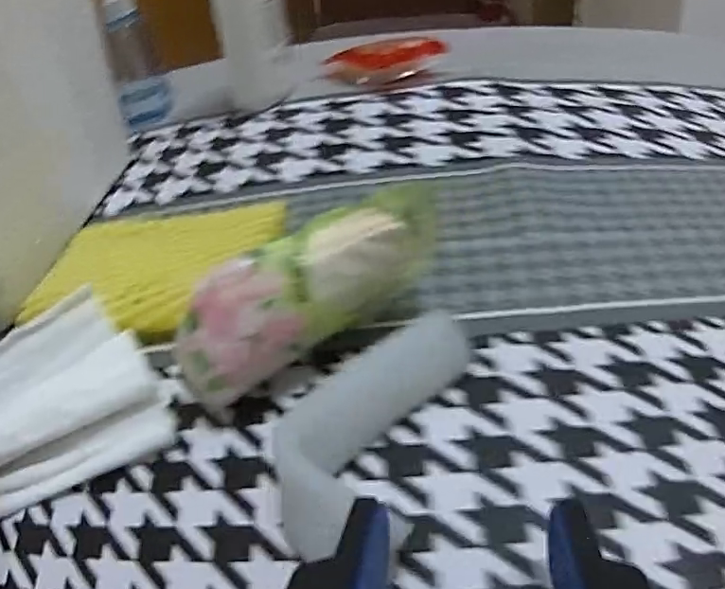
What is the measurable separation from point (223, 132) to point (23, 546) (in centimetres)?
28.4

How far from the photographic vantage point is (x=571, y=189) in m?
0.254

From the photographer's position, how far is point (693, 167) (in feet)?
0.861

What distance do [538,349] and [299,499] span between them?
92 mm

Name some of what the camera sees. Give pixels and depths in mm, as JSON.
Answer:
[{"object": "bent white foam strip", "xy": [370, 383], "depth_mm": 165}]

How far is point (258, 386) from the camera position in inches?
7.37

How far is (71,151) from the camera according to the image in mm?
287

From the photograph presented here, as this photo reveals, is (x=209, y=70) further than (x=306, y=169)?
Yes

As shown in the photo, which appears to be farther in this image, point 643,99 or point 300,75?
point 300,75

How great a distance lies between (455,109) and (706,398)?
0.794 feet

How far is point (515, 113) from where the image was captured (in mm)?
326

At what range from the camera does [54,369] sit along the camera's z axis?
0.630ft

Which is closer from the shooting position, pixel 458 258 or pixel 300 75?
pixel 458 258

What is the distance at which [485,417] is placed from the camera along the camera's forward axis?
164 millimetres

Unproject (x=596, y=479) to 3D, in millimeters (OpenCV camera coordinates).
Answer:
(62, 49, 141)

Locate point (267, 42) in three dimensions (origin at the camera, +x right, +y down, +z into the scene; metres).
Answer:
(-0.068, -0.168, 0.359)

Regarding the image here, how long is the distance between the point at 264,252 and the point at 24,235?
0.161 meters

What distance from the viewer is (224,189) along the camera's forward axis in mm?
301
